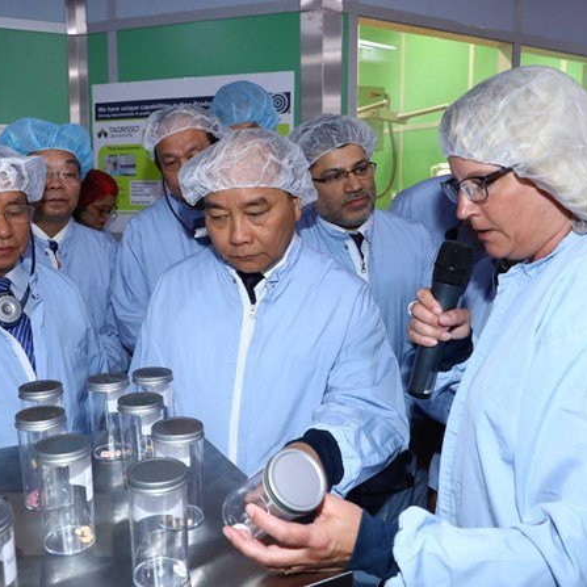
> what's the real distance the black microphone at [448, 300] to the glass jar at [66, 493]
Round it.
~0.6 metres
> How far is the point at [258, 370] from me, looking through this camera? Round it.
~1.3 metres
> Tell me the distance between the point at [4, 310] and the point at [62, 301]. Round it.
~0.2 metres
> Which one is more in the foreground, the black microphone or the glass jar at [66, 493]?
the glass jar
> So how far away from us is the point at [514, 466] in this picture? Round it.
~1.0 metres
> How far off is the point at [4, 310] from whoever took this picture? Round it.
~1.4 metres
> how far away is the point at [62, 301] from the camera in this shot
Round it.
~1.5 metres
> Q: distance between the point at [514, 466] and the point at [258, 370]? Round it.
~0.5 metres
